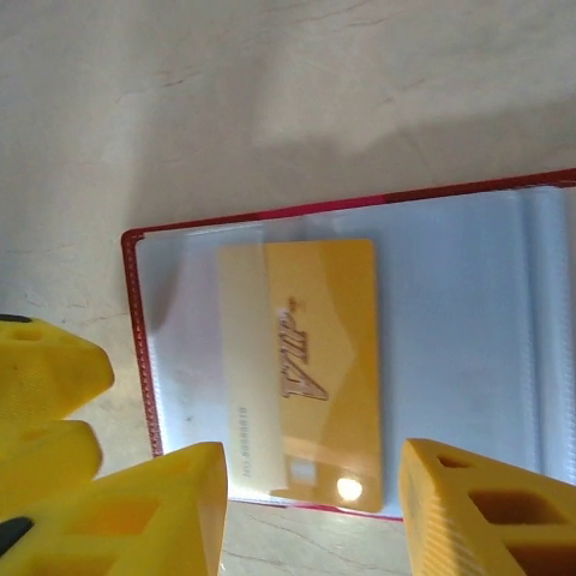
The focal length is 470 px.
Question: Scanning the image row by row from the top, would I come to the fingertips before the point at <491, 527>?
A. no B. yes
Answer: B. yes

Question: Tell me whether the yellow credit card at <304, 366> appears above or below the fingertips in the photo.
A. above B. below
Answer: A. above

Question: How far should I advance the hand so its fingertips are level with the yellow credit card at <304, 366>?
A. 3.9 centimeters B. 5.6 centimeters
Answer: B. 5.6 centimeters

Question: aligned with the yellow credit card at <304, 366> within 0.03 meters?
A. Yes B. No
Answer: A. Yes

